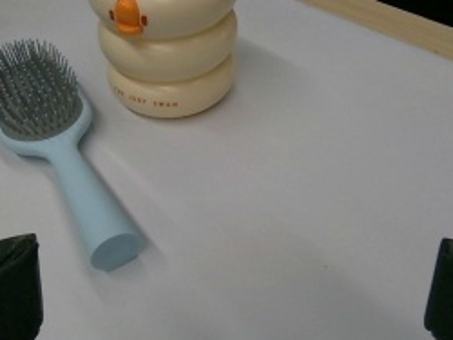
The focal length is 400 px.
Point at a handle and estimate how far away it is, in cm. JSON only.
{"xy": [109, 234], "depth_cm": 21.3}
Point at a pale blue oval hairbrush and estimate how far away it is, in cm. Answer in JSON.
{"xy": [31, 96], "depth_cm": 28.8}
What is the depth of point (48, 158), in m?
0.273
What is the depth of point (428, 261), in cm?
22.3
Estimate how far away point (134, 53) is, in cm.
26.3
